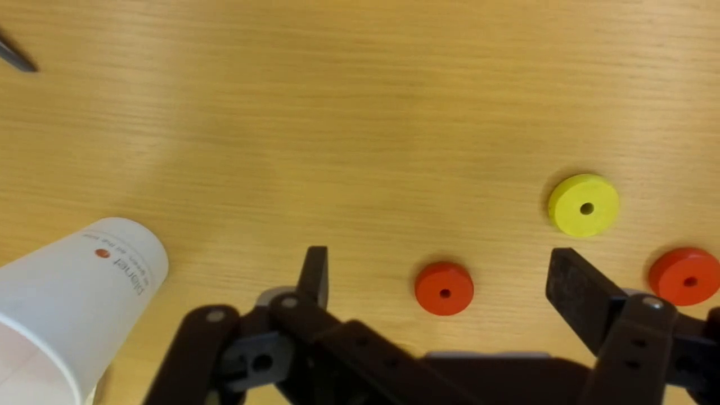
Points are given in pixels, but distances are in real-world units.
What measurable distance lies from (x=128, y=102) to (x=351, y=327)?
0.709ft

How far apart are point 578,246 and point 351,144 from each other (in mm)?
153

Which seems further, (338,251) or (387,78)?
(338,251)

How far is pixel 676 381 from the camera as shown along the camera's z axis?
115mm

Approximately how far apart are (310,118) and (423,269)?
12.0cm

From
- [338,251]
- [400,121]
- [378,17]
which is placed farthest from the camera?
[338,251]

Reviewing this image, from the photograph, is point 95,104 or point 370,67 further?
point 95,104

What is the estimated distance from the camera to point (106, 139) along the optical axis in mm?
252

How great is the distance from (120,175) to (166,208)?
0.112ft

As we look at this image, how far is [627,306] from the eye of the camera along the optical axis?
0.374ft

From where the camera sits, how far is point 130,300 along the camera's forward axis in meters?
0.23

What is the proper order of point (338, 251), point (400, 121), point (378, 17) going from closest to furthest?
point (378, 17), point (400, 121), point (338, 251)

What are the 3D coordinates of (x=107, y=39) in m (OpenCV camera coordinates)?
(-0.140, -0.092, 0.227)

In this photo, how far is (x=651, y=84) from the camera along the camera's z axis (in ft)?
0.70

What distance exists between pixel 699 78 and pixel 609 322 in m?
0.16

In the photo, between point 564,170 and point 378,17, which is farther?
point 564,170

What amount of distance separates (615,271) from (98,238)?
1.037ft

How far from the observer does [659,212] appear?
241 mm

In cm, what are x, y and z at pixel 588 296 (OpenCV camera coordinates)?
(7.2, 2.9, 13.2)

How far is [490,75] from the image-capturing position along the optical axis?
0.714 ft

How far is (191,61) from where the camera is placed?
0.749 feet

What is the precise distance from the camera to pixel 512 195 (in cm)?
24.4

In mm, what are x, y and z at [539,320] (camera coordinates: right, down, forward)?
(120, 78, 279)
